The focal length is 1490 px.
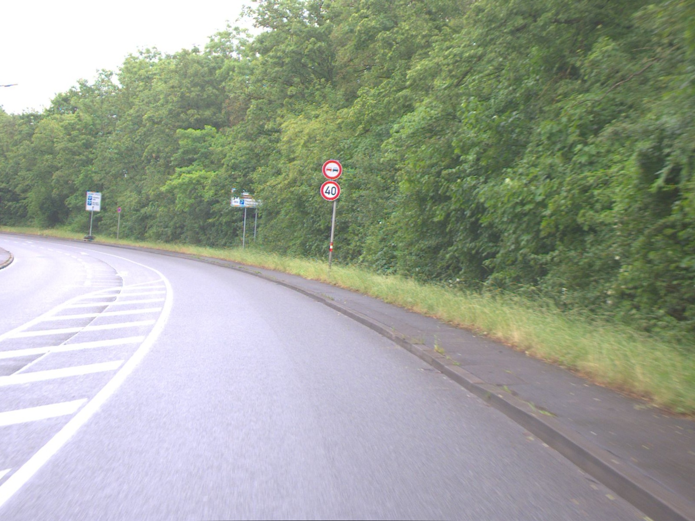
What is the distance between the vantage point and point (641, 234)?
1958cm

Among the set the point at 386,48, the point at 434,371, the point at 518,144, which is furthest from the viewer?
the point at 386,48

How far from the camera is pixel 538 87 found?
28897 millimetres

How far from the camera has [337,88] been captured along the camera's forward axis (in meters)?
64.9

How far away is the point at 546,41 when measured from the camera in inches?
1041

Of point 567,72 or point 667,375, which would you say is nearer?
point 667,375

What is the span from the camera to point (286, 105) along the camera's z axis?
2846 inches

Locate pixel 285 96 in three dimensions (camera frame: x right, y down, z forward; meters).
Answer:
(-3.03, -7.92, 72.20)

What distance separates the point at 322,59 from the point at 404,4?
20308 millimetres

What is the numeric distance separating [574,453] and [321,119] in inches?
2180

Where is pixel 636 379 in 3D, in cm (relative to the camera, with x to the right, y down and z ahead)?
(275, 112, 1422)

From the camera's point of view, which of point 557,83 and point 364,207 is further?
point 364,207

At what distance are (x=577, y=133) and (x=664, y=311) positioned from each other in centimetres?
553

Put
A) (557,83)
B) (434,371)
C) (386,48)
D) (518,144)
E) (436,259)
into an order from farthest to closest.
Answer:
1. (386,48)
2. (436,259)
3. (557,83)
4. (518,144)
5. (434,371)

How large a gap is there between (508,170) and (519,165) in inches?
9.5

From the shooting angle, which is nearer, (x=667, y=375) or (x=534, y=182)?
(x=667, y=375)

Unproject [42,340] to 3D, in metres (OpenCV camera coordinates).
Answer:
(-4.26, 1.11, 20.71)

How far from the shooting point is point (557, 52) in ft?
95.3

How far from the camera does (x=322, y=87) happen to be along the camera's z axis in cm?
6845

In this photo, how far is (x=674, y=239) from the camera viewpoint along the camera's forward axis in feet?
61.6

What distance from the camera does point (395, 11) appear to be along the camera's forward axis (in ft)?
179

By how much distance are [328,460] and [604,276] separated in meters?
13.8

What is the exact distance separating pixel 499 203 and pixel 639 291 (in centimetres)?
960
